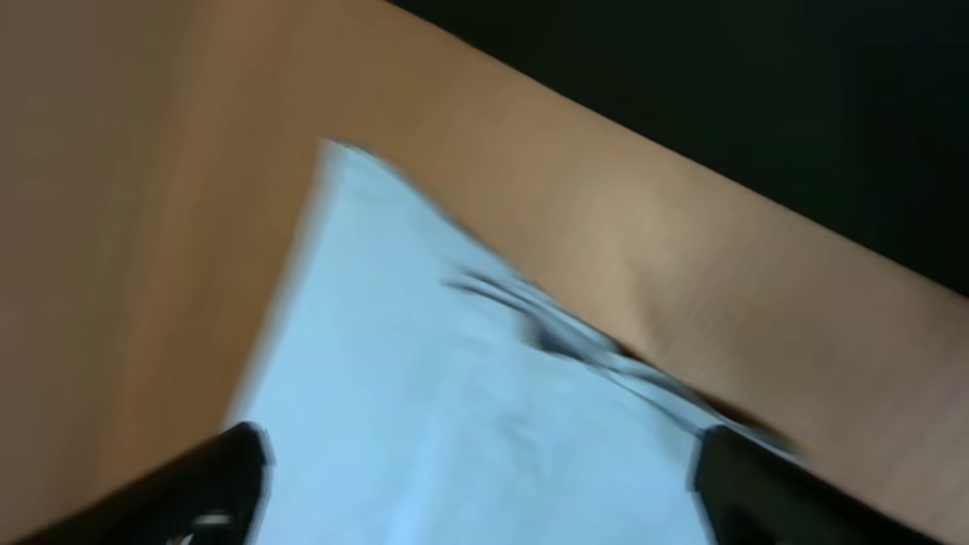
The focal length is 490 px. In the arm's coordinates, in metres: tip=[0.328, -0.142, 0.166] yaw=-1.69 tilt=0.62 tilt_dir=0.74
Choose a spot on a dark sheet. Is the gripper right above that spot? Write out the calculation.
Dark sheet: pixel (803, 91)
Going straight down, the gripper lands at: (646, 329)
Offset right in the image ~ 0.065 m
Offset up in the image ~ 0.108 m
Image right, in the arm's axes = (cos(yaw), sin(yaw)) = (cos(-1.69), sin(-1.69)) = (-0.119, -0.993)
Image up, in the arm's axes = (-sin(yaw), cos(yaw)) = (0.993, -0.119)
Move = offset right * image right + offset up * image up = 0.065 * (-0.119, -0.993) + 0.108 * (0.993, -0.119) = (0.100, -0.077) m
Target = tip + move = (0.328, -0.142) + (0.100, -0.077) = (0.428, -0.219) m
Distance to move = sqrt(0.100**2 + (-0.077)**2) = 0.126 m
Lined up (within 0.02 m)? 0.126 >= 0.02, so no
